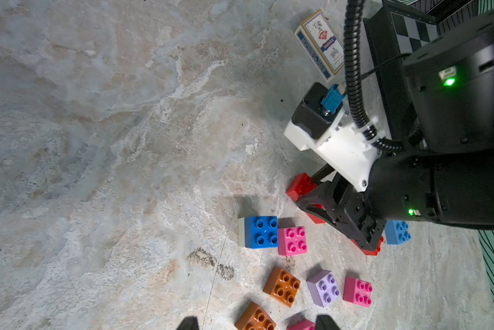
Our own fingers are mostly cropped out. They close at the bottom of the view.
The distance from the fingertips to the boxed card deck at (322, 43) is 40.8 cm.
